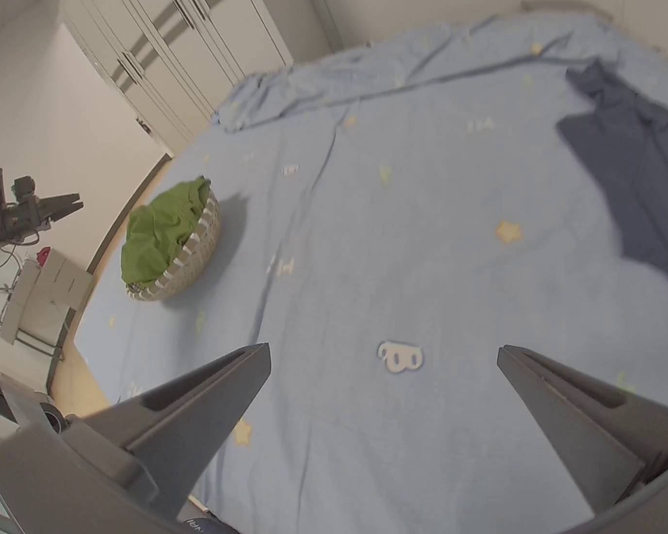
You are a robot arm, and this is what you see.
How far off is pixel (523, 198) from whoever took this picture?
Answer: I'd estimate 0.267 metres.
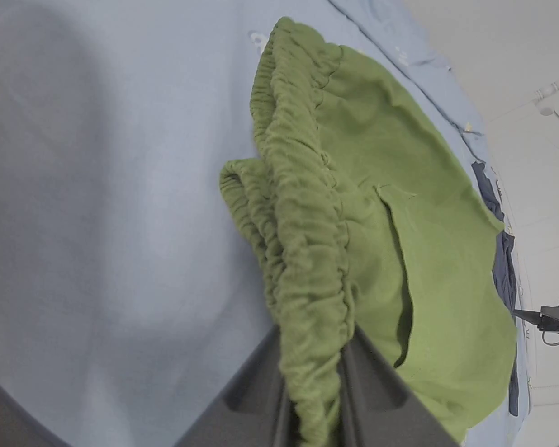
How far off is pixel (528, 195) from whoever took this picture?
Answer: I'd estimate 0.664 metres.
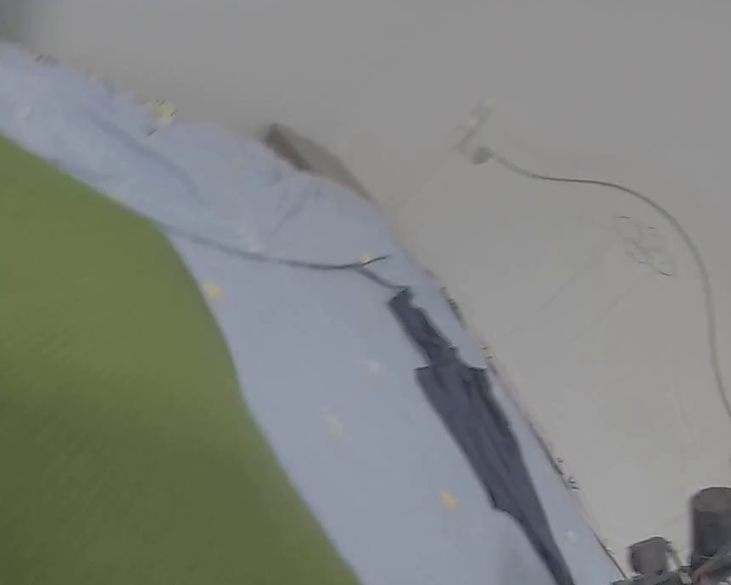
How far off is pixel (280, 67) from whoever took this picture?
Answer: I'd estimate 1.581 metres.
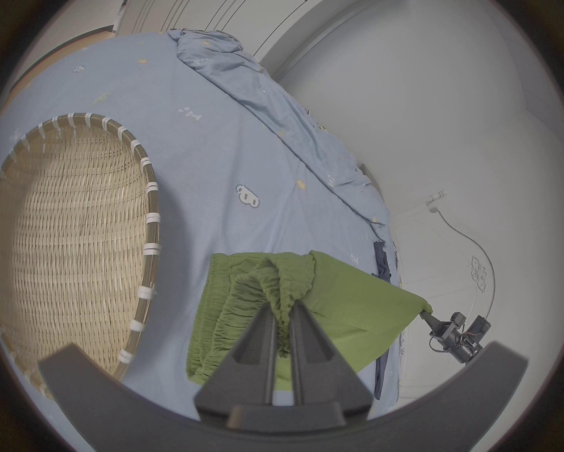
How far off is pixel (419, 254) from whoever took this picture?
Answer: I'd estimate 0.836 metres.
